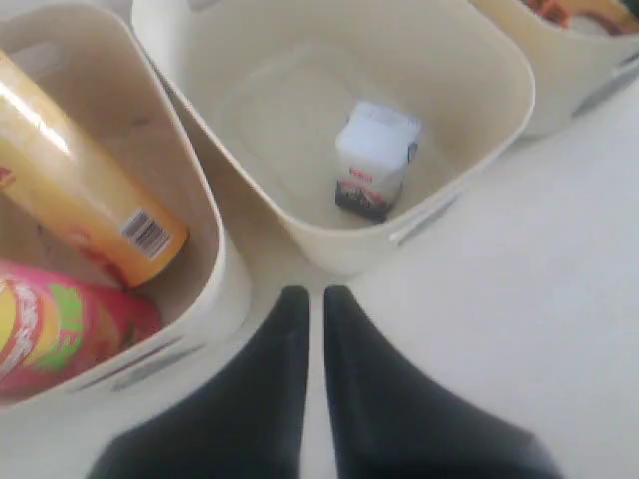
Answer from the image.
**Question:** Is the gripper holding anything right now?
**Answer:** No, nothing

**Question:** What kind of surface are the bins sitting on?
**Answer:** A plain white surface

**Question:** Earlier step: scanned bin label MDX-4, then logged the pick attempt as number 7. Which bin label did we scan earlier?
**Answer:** MDX-4

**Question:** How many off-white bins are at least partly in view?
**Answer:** Three

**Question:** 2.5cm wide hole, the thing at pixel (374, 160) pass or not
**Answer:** No

